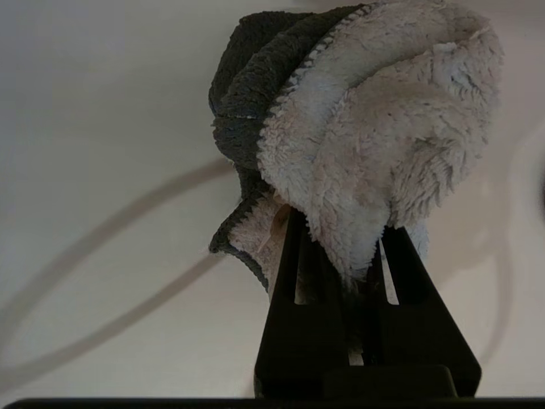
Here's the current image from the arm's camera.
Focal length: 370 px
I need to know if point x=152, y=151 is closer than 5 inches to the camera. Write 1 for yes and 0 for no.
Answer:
0
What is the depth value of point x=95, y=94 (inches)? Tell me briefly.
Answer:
It's about 6.0 inches away.
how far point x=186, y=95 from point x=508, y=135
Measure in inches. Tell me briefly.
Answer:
Around 6.8 inches, point to point.
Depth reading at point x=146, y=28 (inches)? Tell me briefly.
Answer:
That's 6.1 inches.
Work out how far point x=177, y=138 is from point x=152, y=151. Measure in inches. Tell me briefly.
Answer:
Approximately 0.5 inches.
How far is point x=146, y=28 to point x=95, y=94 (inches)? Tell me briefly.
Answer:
About 1.3 inches apart.
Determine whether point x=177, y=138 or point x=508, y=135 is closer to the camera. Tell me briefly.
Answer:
Point x=177, y=138 is nearer the lens.
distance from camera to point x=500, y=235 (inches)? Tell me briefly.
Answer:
The camera is 8.2 inches from point x=500, y=235.
